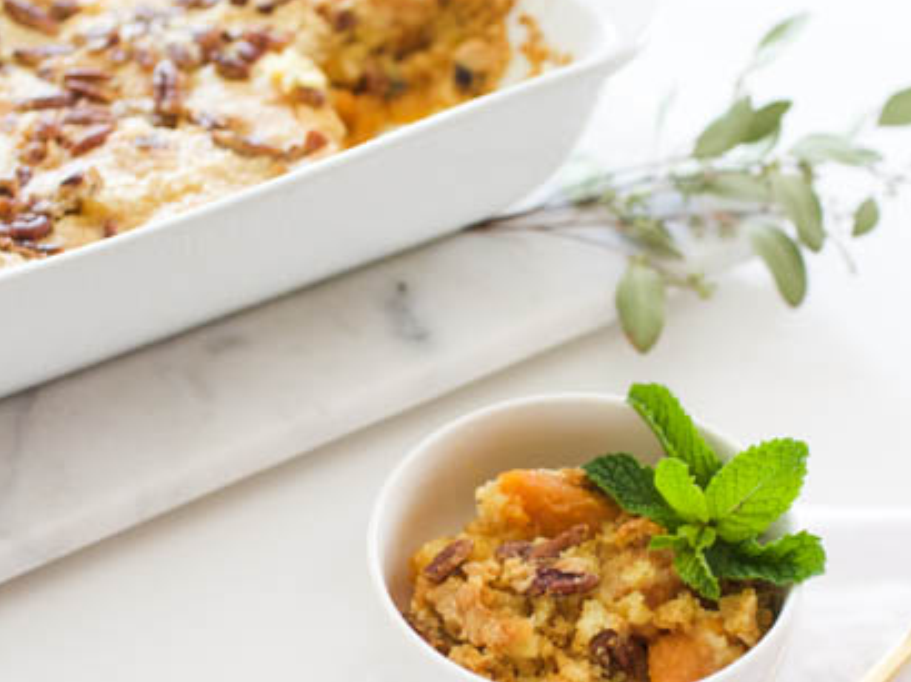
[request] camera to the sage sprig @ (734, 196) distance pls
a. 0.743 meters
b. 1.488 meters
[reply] a
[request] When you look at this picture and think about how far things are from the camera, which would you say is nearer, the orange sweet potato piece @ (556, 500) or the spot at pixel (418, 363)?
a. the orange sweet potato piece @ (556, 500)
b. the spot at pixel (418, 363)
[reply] a
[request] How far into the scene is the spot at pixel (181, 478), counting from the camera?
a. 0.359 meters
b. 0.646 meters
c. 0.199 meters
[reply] b
